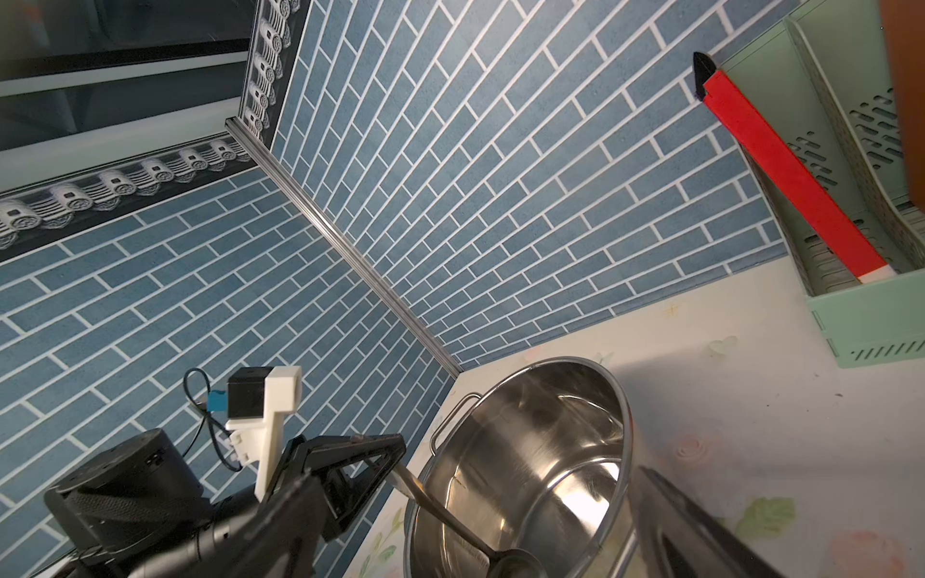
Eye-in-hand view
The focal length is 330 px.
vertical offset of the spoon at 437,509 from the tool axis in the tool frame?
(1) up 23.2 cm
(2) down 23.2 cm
2
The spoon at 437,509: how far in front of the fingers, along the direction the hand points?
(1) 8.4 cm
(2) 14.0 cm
2
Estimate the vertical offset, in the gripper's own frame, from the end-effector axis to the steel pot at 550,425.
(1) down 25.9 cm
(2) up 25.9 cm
1
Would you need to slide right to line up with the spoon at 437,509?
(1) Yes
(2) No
2
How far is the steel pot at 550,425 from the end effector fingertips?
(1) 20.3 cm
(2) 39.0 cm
2
